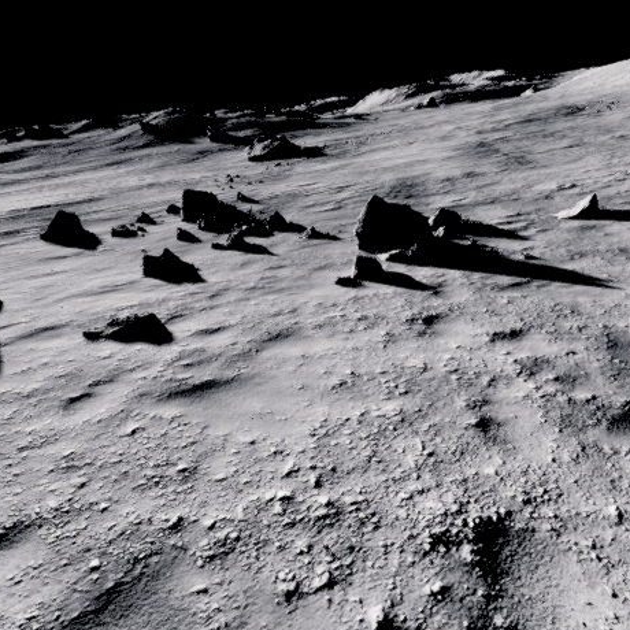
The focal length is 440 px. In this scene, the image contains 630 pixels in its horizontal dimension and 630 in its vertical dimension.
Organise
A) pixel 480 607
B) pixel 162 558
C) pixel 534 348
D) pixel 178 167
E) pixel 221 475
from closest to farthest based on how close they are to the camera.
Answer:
pixel 480 607, pixel 162 558, pixel 221 475, pixel 534 348, pixel 178 167

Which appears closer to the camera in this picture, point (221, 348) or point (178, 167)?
point (221, 348)

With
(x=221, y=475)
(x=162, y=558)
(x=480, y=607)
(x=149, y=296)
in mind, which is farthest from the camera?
(x=149, y=296)

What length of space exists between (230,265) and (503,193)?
1171 centimetres

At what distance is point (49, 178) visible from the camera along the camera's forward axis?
54.9 m

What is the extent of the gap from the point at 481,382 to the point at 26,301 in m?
9.06

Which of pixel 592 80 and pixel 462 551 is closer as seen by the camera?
pixel 462 551

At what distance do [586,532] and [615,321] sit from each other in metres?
4.34

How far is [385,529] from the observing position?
2.85 meters

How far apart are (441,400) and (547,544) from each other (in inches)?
68.2

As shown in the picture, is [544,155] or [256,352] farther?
[544,155]

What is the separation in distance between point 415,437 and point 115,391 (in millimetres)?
3237

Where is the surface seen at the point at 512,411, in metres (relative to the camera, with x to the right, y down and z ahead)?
(1.77, 0.88, 4.19)

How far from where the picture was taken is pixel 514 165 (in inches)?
944

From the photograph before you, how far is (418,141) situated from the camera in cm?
4381

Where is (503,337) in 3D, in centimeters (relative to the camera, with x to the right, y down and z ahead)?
(237, 29, 588)

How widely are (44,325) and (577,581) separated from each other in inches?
310

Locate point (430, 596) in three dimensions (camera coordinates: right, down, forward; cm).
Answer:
(61, 152, 241)

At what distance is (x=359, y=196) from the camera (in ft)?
66.9

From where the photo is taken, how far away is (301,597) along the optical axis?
93.9 inches

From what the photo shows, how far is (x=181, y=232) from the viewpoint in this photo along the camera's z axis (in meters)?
14.9

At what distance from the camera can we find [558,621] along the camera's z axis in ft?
7.56

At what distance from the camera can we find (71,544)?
269cm
